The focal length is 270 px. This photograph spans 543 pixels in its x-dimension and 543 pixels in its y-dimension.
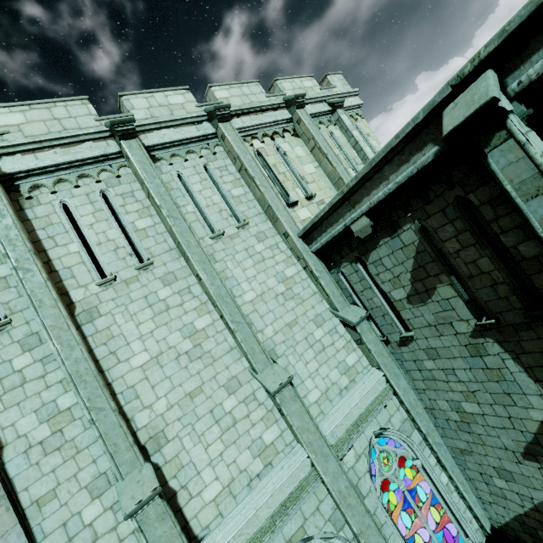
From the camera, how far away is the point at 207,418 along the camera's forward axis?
6.37 m

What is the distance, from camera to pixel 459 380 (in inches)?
266

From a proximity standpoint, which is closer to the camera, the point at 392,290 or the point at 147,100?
the point at 392,290

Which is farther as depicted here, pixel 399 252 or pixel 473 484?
pixel 473 484

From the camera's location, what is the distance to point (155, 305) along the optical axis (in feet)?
22.9

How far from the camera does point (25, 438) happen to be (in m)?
5.22

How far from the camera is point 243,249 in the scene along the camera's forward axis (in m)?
8.54

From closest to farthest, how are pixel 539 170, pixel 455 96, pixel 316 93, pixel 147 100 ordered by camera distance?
pixel 539 170 < pixel 455 96 < pixel 147 100 < pixel 316 93

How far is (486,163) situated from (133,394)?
26.4 ft

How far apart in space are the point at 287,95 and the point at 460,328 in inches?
405

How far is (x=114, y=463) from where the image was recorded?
526 cm

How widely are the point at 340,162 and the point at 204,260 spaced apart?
706cm

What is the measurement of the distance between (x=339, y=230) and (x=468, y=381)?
486 cm

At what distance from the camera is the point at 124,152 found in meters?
7.79

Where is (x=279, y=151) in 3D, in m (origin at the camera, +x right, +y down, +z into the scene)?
(0.32, -4.75, 10.75)

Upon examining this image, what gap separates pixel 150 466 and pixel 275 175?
9.20 metres

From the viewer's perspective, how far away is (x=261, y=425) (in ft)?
22.0

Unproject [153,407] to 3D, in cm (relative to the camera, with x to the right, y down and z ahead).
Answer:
(-266, 306, 611)

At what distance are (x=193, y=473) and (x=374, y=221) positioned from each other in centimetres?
705

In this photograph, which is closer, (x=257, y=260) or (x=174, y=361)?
(x=174, y=361)

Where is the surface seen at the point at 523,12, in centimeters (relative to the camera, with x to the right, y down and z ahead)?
(317, -325, 341)

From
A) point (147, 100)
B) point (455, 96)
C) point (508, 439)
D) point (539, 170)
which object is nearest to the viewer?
point (539, 170)

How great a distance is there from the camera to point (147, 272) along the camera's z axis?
23.8ft
